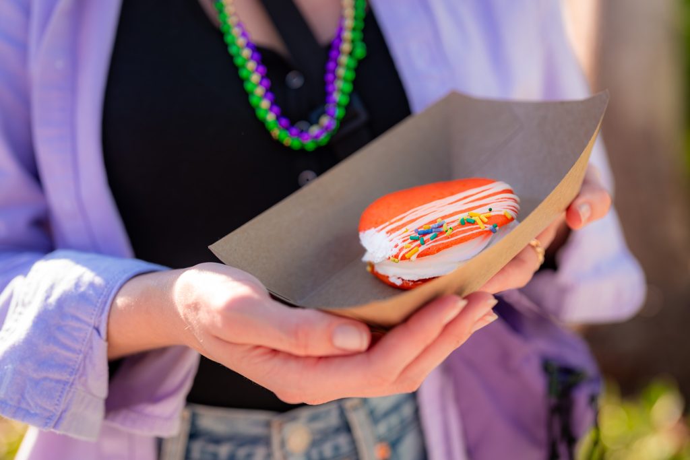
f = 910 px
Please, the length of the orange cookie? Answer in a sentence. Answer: I make the orange cookie about 7.7cm.
